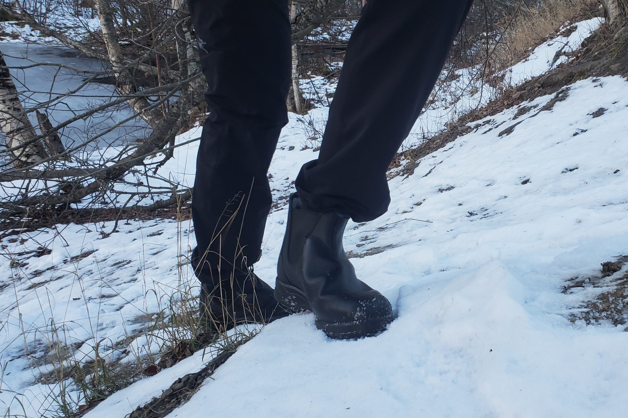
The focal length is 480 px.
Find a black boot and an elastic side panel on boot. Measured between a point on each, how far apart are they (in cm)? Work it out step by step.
Black boot: at (326, 278), depth ≈ 84.4 cm
Elastic side panel on boot: at (299, 231), depth ≈ 88.2 cm
Gap across the image ≈ 9.3 cm
Depth gap = 88.2 - 84.4 = 3.8 cm
Total distance = √(gap across the image² + depth gap²) = √(9.3² + 3.8²) = 10.0 cm
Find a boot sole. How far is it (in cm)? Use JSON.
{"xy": [328, 328], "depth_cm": 80.6}
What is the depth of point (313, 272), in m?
0.85
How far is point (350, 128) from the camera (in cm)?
77.6
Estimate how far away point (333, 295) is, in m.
0.82
